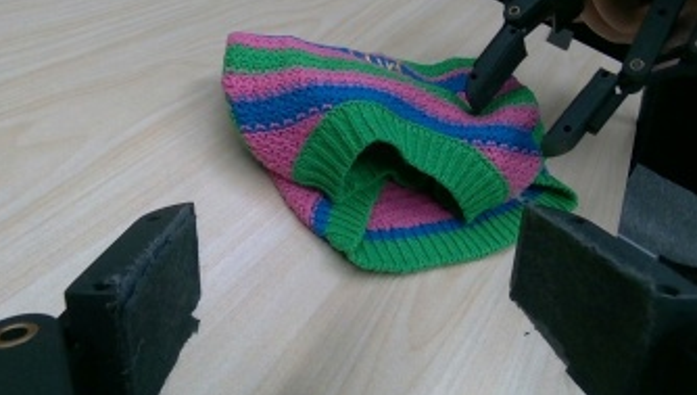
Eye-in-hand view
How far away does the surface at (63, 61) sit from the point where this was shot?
8.9 in
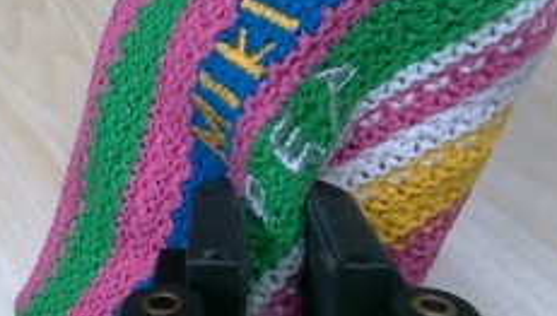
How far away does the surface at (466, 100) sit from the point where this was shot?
3.6 in
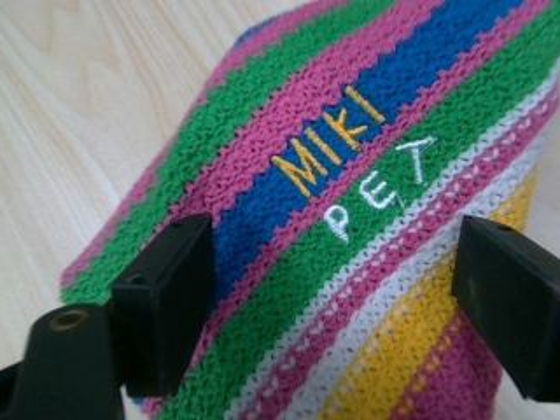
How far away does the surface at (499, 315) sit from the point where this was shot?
2.7 in
